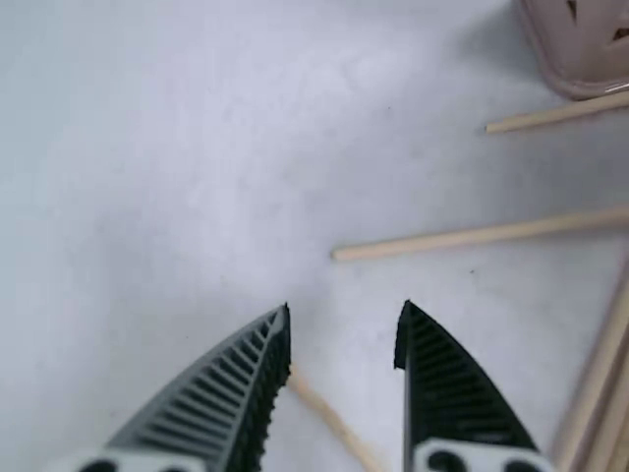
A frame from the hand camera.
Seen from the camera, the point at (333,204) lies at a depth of 17.7 cm.
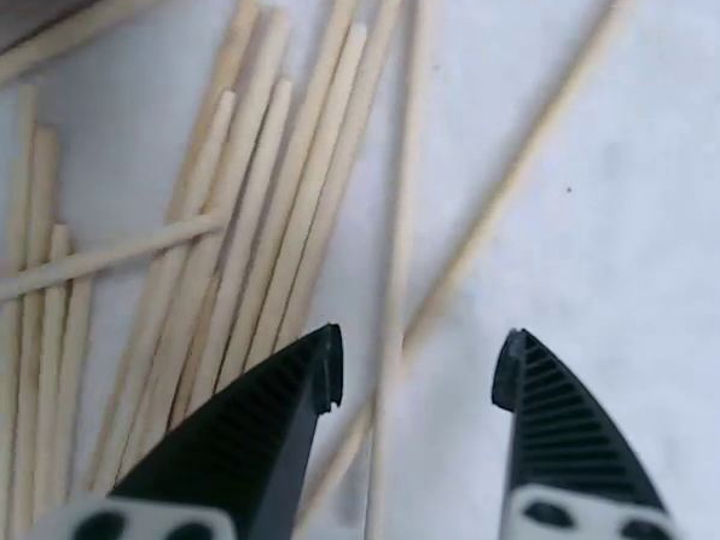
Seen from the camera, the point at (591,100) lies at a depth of 13.2 cm.
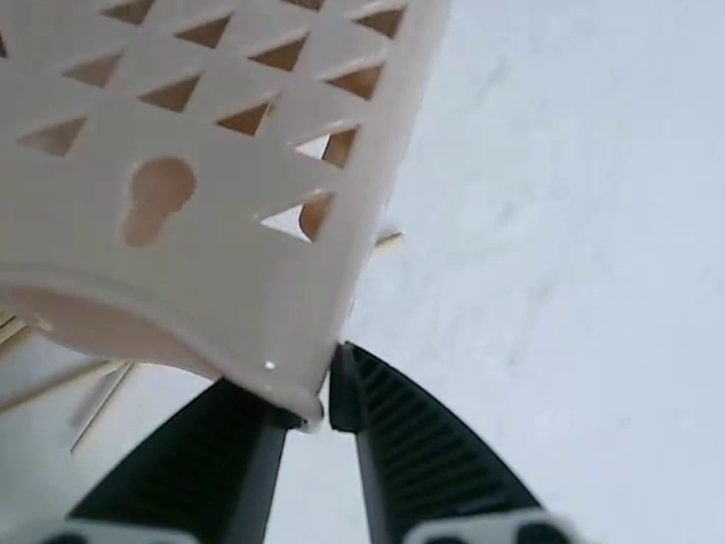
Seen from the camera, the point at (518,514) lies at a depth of 8.2 cm.
